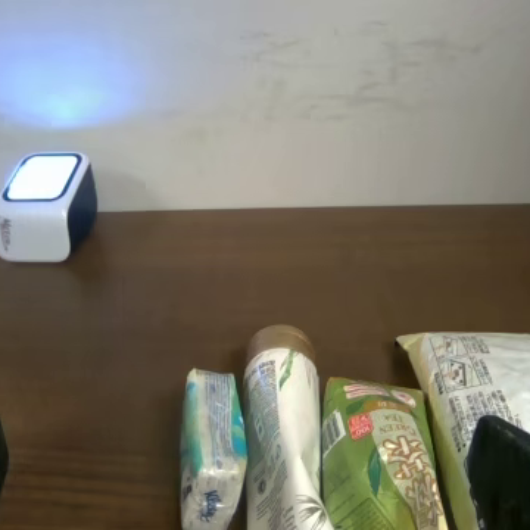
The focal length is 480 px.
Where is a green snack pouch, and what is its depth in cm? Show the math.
Position in the image: (379, 473)
Endpoints: (323, 454), (432, 454)
Apparent size = 432 - 323 = 109 px
Actual size ≈ 5.7 cm
Distance = focal length * actual size / apparent size = 480 * 5.7 / 109 = 25.1 cm
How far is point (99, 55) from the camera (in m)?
0.553
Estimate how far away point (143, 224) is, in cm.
60.6
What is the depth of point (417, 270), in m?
0.479
